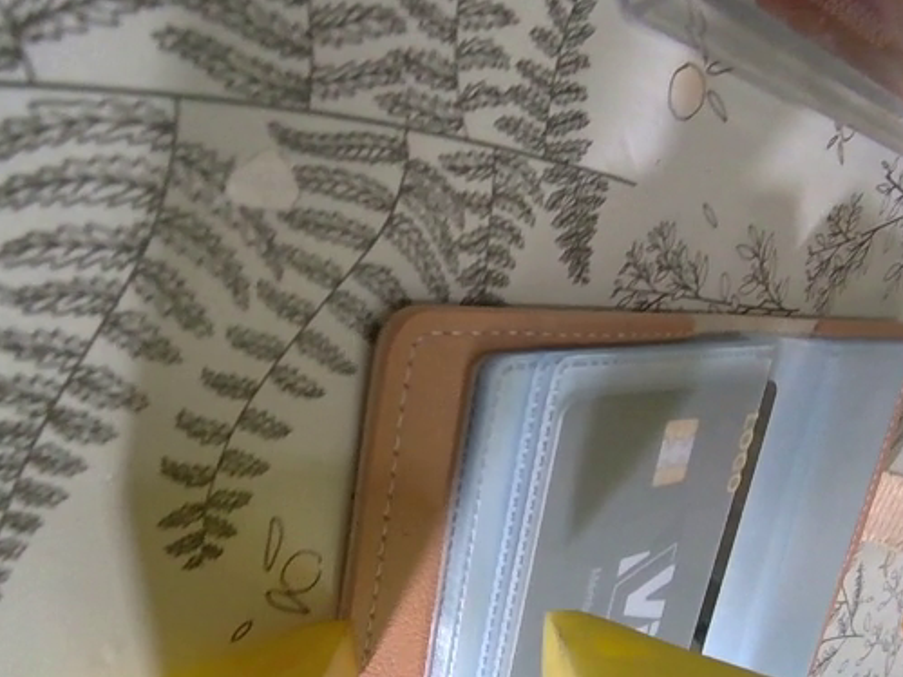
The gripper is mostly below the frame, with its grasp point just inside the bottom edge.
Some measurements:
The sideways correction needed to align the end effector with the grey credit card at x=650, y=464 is 3.3 centimeters right.
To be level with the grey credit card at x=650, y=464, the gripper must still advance 2.9 centimeters.
